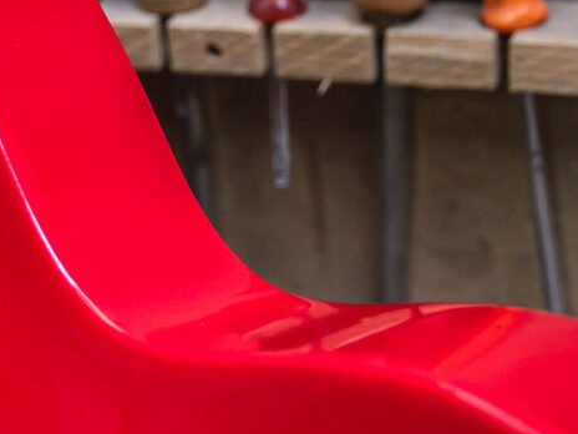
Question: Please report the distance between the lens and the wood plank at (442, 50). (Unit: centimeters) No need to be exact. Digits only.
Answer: 61

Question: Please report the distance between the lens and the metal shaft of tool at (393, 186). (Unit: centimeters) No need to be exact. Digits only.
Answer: 69

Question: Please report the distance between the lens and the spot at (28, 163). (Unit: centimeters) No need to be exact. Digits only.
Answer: 44

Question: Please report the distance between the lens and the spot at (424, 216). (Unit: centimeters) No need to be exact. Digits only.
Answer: 73

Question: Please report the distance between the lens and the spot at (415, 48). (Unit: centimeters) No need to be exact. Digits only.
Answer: 61

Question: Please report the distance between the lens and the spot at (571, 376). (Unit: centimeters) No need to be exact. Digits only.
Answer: 39

